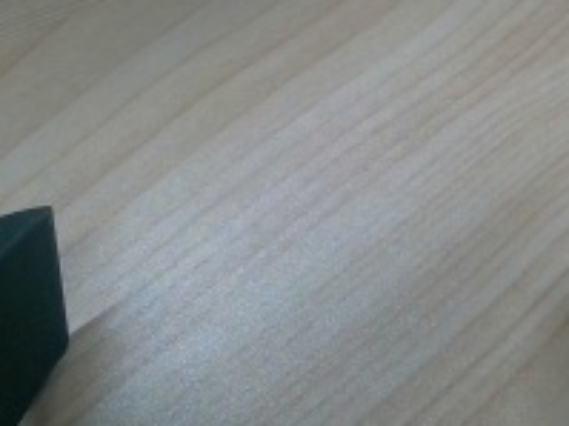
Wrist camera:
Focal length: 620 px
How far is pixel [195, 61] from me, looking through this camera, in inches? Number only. 5.5
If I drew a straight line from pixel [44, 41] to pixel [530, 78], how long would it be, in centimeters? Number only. 11.1
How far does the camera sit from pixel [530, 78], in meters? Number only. 0.139
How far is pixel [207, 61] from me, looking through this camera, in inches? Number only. 5.5
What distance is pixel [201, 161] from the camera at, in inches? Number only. 4.9
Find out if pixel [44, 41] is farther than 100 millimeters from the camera Yes
